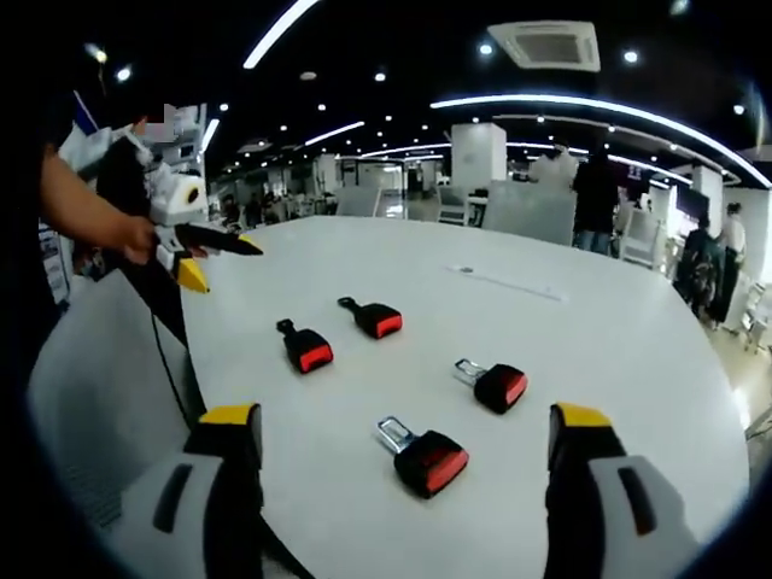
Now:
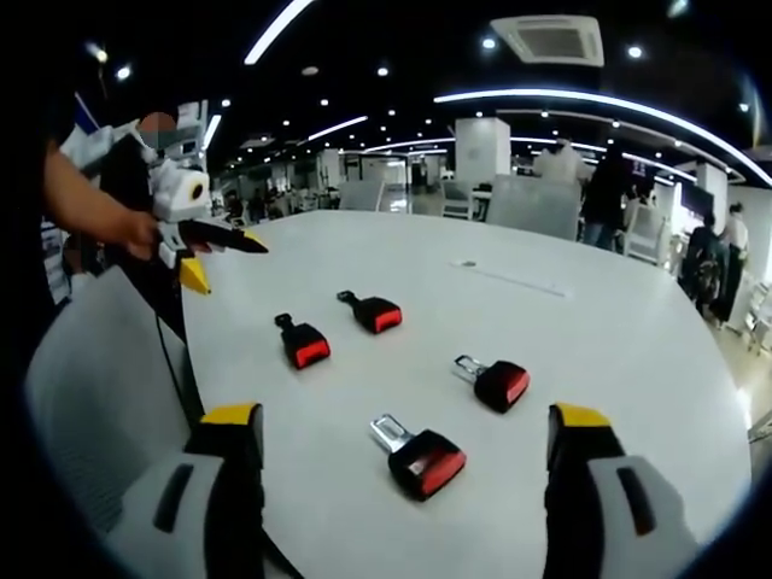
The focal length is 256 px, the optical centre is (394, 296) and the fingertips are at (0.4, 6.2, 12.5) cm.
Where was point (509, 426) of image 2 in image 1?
[508, 427]
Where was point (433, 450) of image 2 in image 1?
[437, 450]
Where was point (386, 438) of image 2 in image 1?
[391, 440]
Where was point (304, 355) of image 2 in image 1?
[308, 360]
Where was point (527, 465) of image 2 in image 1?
[528, 464]
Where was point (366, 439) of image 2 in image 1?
[371, 441]
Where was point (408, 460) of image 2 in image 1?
[412, 460]
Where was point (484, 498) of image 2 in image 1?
[485, 496]
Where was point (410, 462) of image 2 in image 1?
[415, 462]
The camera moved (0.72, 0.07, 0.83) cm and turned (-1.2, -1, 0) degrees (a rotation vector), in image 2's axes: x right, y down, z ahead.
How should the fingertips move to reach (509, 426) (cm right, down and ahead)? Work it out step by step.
Same point in image 1: (508, 427)
Lens distortion: too large to triangulate
Depth ≈ 20.7 cm
Right of the camera ≈ 11.2 cm
Down from the camera ≈ 12.6 cm
Offset = (right, down, depth) − fingertips = (11.2, 12.6, 20.7) − (0.4, 6.2, 12.5) = (10.8, 6.4, 8.2) cm
Between the fingers? no
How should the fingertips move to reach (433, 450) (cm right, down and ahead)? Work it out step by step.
Same point in image 1: (437, 450)
Lens distortion: too large to triangulate
Depth ≈ 16.5 cm
Right of the camera ≈ 2.9 cm
Down from the camera ≈ 11.5 cm
Offset = (right, down, depth) − fingertips = (2.9, 11.5, 16.5) − (0.4, 6.2, 12.5) = (2.5, 5.3, 4.0) cm
Between the fingers? no
